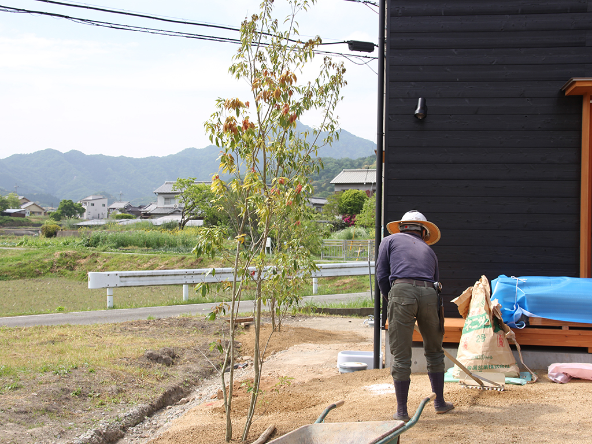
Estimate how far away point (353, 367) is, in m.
5.90
